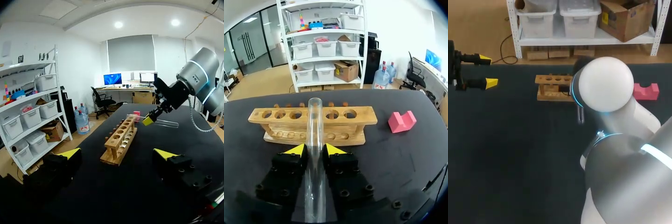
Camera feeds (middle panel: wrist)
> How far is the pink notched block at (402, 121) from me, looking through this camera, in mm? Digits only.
213
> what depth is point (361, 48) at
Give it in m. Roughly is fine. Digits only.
1.38
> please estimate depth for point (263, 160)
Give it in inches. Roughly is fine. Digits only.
6
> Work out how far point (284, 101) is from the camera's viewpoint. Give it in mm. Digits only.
303
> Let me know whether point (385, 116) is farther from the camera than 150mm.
yes
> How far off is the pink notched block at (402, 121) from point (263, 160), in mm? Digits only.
349
